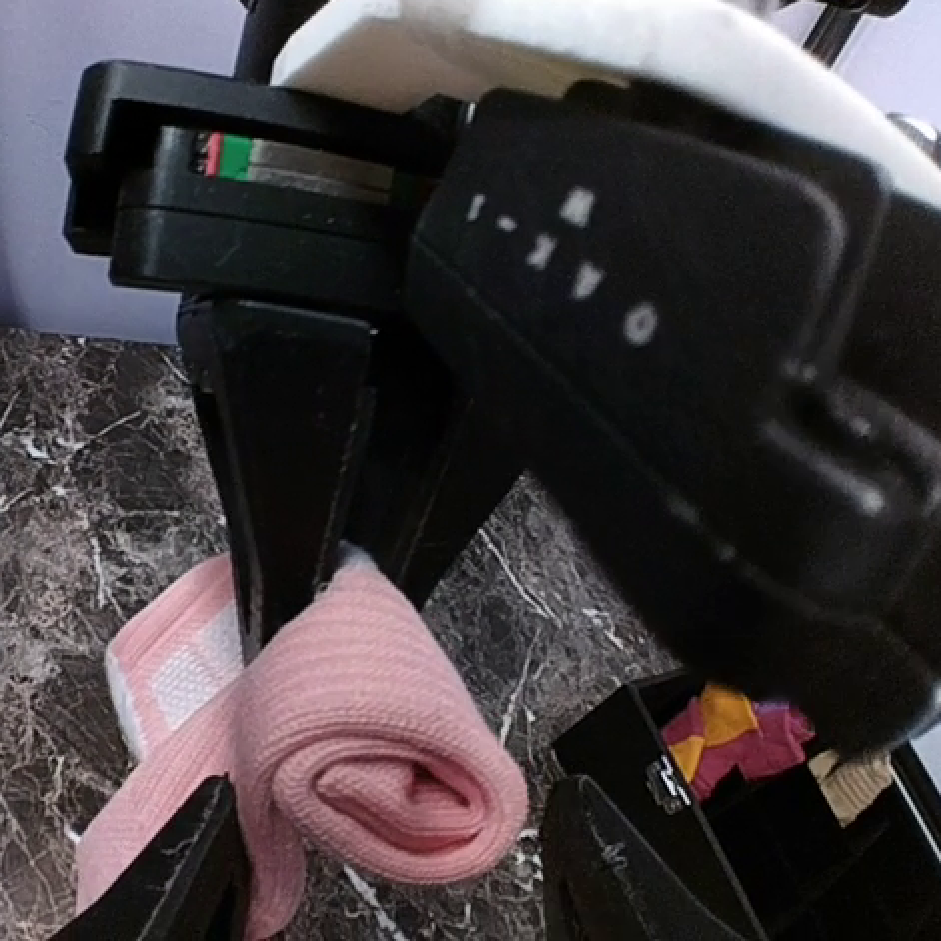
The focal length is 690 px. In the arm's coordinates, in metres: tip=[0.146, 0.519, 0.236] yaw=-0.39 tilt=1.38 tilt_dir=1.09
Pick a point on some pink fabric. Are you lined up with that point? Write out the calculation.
Pink fabric: at (350, 740)
Spot straight below the gripper: (398, 810)
Error right in the image: about -0.015 m
Error up in the image: about -0.002 m
Image right, in the arm's axes = (cos(yaw), sin(yaw)) = (cos(-0.39), sin(-0.39)) = (0.925, -0.380)
Image up, in the arm's axes = (-sin(yaw), cos(yaw)) = (0.380, 0.925)
Move = error right * image right + error up * image up = -0.015 * (0.925, -0.380) + (-0.002) * (0.380, 0.925) = (-0.015, 0.004) m
Goal = tip + move = (0.146, 0.519) + (-0.015, 0.004) = (0.131, 0.523) m
Distance to move = sqrt((-0.015)^2 + 0.004^2) = 0.016 m
Lined up (within 0.02 m)? 0.016 < 0.02, so yes
